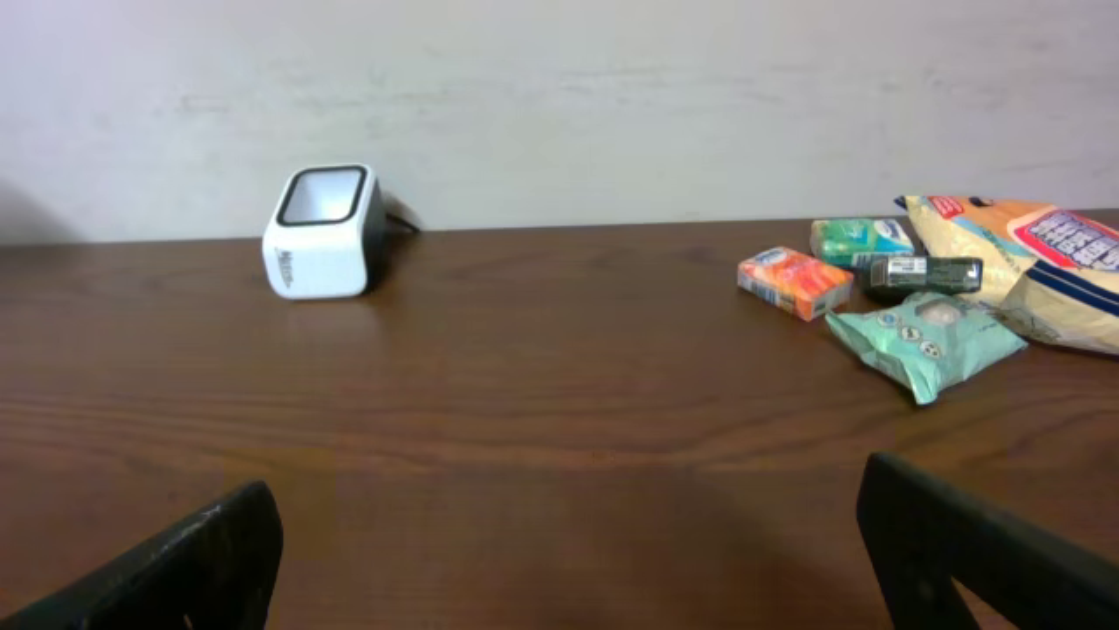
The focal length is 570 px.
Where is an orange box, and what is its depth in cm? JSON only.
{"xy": [798, 282], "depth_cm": 42.7}
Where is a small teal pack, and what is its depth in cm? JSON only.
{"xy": [852, 242], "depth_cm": 47.3}
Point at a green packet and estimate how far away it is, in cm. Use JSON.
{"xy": [931, 340], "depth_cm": 35.3}
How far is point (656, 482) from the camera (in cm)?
31.2
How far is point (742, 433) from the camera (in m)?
0.340
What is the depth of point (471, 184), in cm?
59.5
